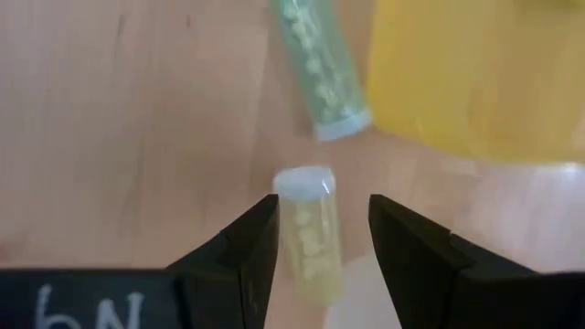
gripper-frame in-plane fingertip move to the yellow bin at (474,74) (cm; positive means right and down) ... (9.2, -4.5)
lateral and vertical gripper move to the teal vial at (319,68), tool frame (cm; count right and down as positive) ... (0.1, -5.0)
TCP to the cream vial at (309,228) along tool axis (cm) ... 2.4
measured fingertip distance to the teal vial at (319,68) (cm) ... 6.1
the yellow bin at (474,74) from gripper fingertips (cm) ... 12.9
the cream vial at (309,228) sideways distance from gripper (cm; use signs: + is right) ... -0.3
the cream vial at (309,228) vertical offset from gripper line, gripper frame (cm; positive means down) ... 2.1
